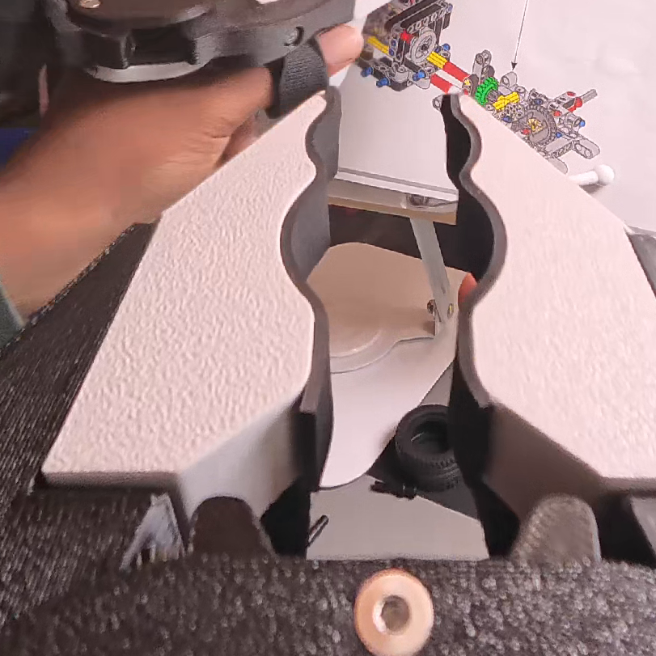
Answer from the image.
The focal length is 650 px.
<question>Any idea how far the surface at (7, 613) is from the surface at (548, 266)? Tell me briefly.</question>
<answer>Around 0.067 metres.</answer>
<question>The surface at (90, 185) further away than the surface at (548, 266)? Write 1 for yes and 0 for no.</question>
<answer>1</answer>
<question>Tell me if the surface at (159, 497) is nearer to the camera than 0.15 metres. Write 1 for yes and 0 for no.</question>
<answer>1</answer>
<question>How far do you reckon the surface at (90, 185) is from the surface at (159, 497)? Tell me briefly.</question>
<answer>Just about 0.182 metres.</answer>
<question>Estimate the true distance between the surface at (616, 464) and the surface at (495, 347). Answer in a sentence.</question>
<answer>That's roughly 0.018 metres.</answer>
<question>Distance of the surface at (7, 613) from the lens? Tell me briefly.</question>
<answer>Close to 0.064 metres.</answer>
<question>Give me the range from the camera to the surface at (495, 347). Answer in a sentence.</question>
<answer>I'd estimate 0.078 metres.</answer>
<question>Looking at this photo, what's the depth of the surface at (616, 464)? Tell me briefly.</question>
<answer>Around 0.067 metres.</answer>
